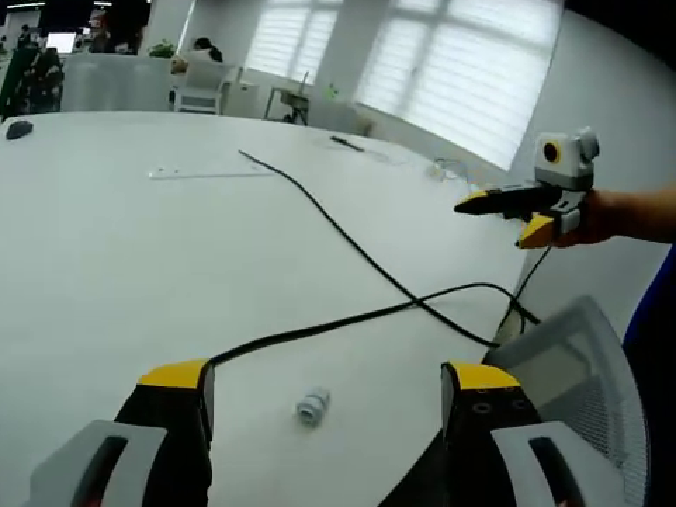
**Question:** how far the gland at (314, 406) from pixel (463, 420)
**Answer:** 18.2 centimetres.

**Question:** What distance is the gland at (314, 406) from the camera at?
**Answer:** 23.2 centimetres.

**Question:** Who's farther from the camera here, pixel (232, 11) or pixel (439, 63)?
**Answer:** Pixel (232, 11).

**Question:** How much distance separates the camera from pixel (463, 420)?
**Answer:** 7.9 centimetres.

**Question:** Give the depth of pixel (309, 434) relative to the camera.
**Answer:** 21.4 centimetres.

